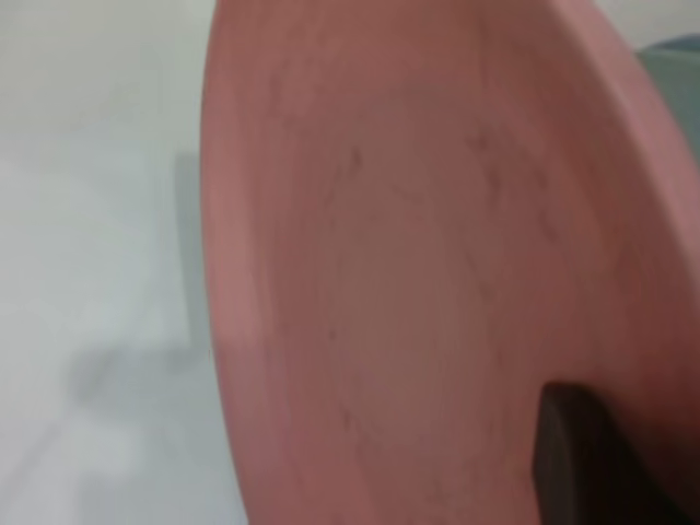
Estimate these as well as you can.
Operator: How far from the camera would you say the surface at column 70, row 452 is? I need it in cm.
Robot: 30.7 cm
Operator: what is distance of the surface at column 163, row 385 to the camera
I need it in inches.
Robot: 12.8 in
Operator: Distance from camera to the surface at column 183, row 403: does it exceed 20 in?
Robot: no
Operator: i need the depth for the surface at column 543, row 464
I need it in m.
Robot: 0.122 m
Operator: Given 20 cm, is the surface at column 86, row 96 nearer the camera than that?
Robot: no
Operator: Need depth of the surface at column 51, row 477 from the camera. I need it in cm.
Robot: 30.4 cm
